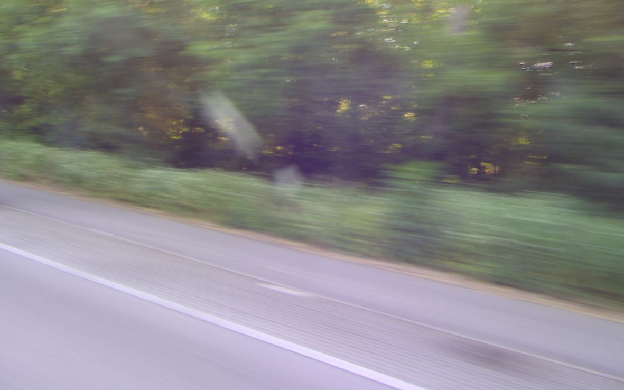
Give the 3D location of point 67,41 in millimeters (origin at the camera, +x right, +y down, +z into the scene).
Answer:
(-5525, -3353, 12224)

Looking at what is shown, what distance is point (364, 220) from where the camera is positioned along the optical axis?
32.9 ft

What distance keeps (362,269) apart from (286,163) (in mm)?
20372

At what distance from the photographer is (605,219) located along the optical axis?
878 centimetres

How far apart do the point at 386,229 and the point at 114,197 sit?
26.9 feet

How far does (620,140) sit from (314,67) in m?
6.98

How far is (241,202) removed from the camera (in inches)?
490

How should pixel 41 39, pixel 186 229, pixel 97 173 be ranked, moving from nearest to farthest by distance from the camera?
pixel 186 229
pixel 41 39
pixel 97 173

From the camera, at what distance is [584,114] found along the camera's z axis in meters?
9.03

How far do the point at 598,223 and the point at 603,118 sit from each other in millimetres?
2546

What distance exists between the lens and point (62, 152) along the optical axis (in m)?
17.4

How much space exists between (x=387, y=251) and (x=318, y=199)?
229cm

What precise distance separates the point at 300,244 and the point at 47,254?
4.63 meters

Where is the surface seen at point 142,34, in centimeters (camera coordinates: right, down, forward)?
(-431, -394, 1359)

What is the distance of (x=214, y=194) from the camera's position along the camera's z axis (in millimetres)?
12720

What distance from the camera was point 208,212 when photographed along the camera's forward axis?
42.1 feet

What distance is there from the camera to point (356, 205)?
37.2ft

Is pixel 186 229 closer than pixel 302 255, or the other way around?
pixel 302 255

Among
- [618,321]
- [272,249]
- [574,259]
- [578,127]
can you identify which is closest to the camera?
[618,321]

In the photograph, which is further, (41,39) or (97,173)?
(97,173)

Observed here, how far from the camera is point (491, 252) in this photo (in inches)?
340

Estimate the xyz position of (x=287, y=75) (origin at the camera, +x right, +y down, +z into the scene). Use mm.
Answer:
(-499, -2413, 10970)

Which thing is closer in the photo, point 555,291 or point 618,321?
point 618,321
